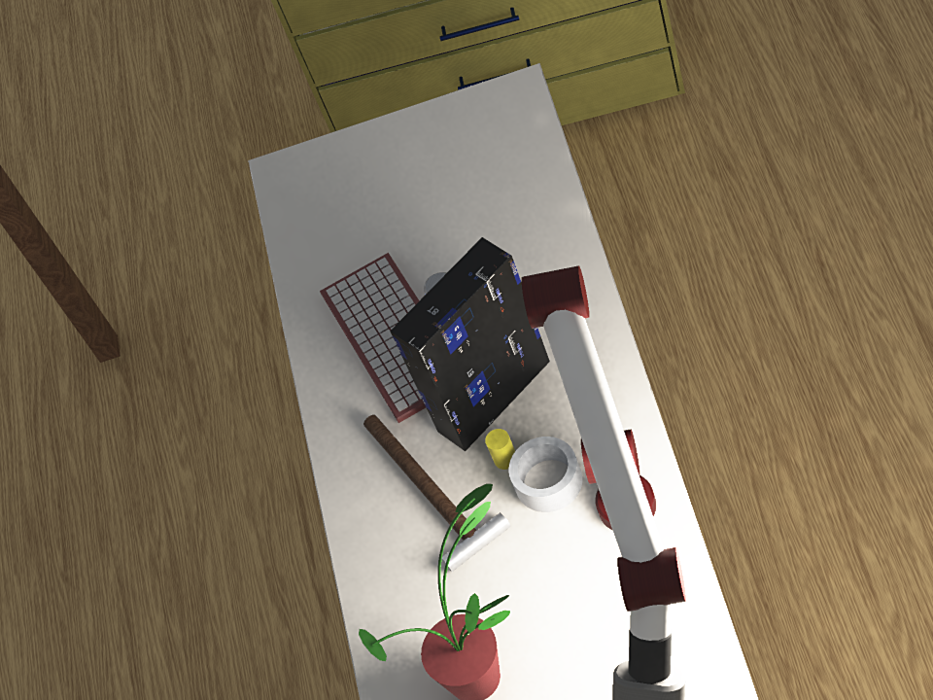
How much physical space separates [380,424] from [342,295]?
0.889 ft

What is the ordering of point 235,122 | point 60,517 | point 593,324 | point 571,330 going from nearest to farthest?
point 571,330 < point 593,324 < point 60,517 < point 235,122

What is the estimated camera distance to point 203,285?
4.28 m

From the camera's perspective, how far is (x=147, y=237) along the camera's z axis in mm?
4392

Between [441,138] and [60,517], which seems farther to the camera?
[60,517]

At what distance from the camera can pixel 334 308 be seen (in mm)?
3125

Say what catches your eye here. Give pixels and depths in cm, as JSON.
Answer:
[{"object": "hammer", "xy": [437, 498], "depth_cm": 287.0}, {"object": "box", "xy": [471, 343], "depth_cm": 279.5}]

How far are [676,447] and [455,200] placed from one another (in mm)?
836

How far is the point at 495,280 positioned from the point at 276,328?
1.48m

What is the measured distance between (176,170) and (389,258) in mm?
1464

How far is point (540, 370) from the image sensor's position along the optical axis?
2.98 metres

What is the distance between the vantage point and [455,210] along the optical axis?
319.7 cm

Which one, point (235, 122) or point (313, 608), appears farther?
point (235, 122)

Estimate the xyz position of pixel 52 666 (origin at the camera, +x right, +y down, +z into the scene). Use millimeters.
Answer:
(-825, 631, 3828)

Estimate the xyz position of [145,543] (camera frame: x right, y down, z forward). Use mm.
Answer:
(-659, 398, 3936)

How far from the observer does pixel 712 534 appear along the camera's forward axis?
3.65m

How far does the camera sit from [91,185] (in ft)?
14.84

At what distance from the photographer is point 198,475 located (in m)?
4.00
